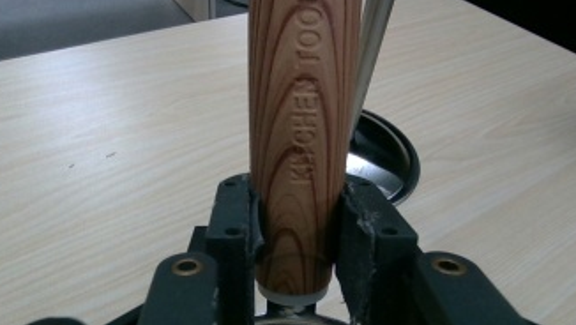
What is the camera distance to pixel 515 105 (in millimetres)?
473

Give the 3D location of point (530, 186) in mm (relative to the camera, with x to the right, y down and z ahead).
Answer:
(225, 23, 369)

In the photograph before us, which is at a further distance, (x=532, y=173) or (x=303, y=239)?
(x=532, y=173)

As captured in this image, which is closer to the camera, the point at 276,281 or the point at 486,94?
the point at 276,281

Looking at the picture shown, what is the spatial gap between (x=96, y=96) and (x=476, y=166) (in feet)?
1.274

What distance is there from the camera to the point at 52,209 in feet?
0.935

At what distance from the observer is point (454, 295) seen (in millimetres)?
64

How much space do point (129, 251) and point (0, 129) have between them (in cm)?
19.4

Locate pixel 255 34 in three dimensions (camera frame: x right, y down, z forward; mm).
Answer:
(-7, -29, 87)

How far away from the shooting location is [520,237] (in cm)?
32.0

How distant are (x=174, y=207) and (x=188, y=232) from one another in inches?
1.08

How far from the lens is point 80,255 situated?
0.260 m

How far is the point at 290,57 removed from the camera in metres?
0.085

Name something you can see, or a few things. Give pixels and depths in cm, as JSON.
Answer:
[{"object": "kitchen utensil", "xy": [299, 126], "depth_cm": 8.9}]

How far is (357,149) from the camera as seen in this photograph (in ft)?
1.204

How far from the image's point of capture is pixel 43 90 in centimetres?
38.7

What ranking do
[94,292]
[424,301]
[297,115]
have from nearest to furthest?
[424,301] → [297,115] → [94,292]

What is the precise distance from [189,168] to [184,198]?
0.035 metres
